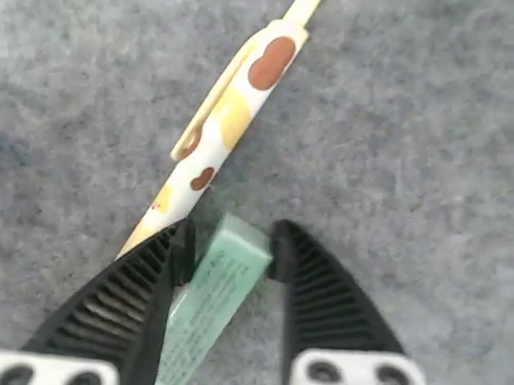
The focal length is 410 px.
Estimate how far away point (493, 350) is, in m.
0.120
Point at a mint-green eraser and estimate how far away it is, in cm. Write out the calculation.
Pixel: (211, 298)
Edges: (181, 291), (229, 320)
Apparent size = sqrt((229 - 181)^2 + (320 - 291)^2) = 56 px
Physical size: about 1.7 cm
Depth = focal length * physical size / apparent size = 410 * 1.7 / 56 = 12.4 cm
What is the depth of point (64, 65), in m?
0.126
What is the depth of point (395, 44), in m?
0.114
